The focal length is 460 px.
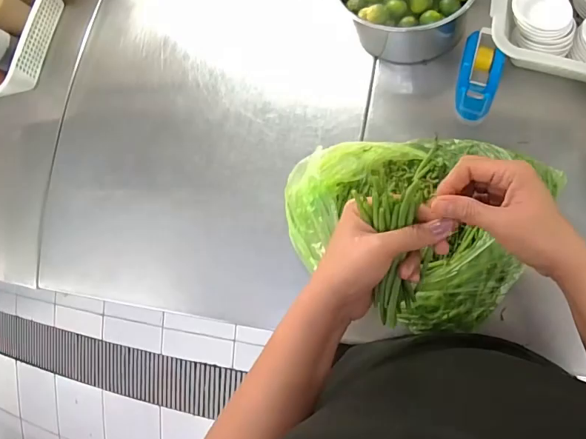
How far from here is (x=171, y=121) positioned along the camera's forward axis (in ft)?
2.210

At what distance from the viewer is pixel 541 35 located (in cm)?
46.5

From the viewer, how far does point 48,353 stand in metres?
1.783

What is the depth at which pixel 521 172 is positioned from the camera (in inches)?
13.19

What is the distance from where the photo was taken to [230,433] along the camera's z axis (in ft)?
1.207

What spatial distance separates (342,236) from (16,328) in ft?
6.707

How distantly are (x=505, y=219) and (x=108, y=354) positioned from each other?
169.9 centimetres

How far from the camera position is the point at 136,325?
1.632 meters

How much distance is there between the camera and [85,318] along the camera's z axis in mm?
1714

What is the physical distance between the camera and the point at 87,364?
5.553 ft

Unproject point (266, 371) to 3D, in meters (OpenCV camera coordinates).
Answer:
(-0.025, 0.127, 0.371)

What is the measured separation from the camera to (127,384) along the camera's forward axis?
5.434 feet

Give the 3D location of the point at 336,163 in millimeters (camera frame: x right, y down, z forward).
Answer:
(52, -69, 559)

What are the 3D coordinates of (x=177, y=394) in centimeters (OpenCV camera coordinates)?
(-45.7, 62.8, 159.4)
